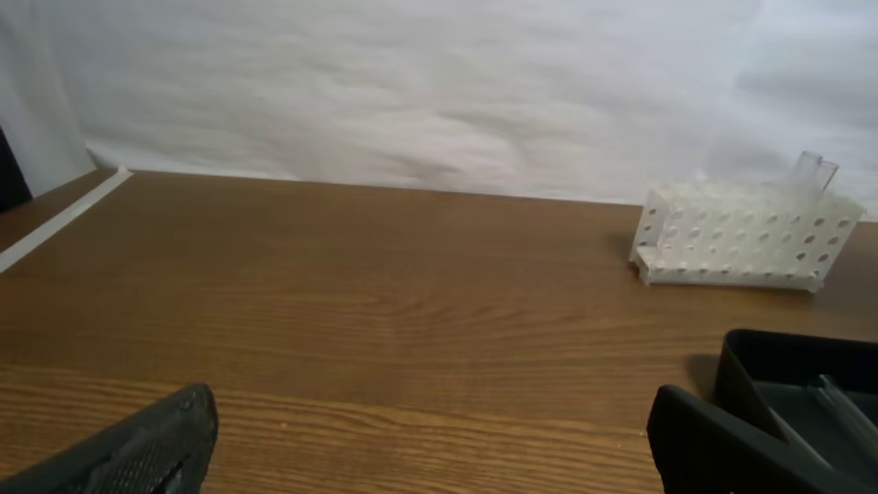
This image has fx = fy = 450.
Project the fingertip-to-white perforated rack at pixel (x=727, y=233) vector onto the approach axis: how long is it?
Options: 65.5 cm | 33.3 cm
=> 33.3 cm
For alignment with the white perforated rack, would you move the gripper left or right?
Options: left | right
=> right
